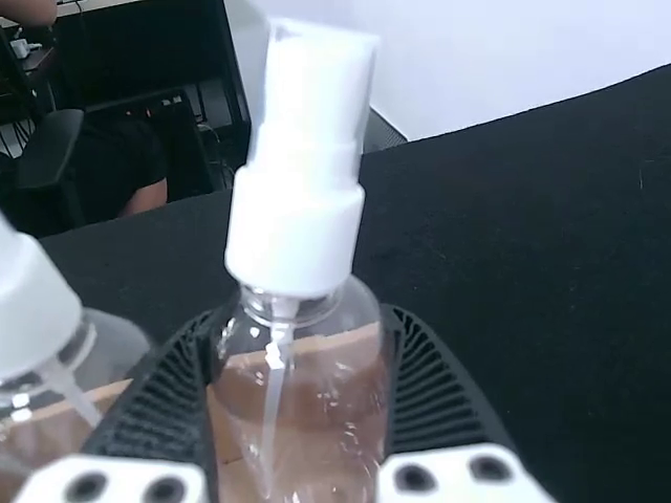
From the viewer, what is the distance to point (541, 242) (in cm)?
22.2

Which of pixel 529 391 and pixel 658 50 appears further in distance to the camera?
pixel 658 50

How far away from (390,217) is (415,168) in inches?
1.88

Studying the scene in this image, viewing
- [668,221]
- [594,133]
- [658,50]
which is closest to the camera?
[668,221]

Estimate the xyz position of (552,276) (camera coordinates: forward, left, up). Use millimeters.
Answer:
(207, -96, -13)

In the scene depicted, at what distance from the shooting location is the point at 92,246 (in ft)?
0.856

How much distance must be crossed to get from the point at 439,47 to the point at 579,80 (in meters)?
0.263

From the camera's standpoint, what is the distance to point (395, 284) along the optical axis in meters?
0.217

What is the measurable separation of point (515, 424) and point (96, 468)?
135 mm

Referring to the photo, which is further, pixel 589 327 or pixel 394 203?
pixel 394 203

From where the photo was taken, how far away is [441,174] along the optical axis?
273mm

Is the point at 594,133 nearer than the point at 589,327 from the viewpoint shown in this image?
No

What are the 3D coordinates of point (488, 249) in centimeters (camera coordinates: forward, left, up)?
(22.3, -7.4, -0.2)

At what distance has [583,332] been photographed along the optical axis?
18.4 centimetres

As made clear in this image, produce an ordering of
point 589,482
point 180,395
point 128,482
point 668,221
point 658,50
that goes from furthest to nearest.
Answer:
point 658,50 > point 668,221 > point 589,482 > point 180,395 > point 128,482

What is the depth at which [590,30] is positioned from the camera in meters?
0.458

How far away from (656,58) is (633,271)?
0.306 meters

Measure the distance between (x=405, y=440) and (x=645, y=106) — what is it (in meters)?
0.316

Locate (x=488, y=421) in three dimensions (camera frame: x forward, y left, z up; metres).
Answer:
(0.087, -0.029, -0.032)

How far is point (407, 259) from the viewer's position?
0.226 m

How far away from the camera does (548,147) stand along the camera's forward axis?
0.285m

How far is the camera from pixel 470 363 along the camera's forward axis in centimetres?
18.2

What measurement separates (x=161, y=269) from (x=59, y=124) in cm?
57.5
